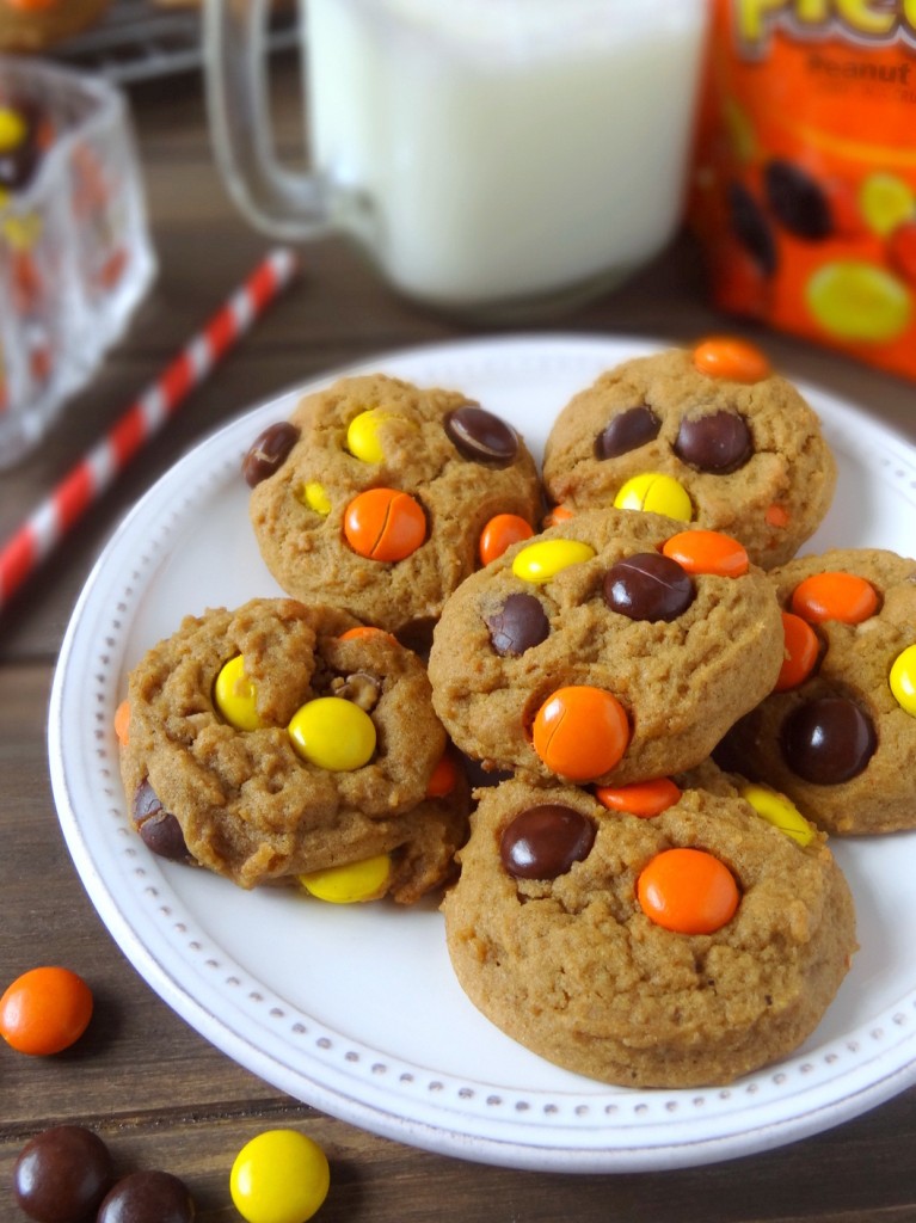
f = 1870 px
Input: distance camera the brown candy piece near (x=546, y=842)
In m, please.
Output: 0.268
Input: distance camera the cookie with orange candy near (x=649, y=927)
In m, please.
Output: 0.261
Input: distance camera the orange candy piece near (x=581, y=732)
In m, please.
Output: 0.267
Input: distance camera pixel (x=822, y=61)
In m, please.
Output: 0.391
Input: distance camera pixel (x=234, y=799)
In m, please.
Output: 0.277
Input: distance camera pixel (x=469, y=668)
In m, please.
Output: 0.277
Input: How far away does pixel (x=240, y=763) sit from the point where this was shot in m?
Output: 0.278
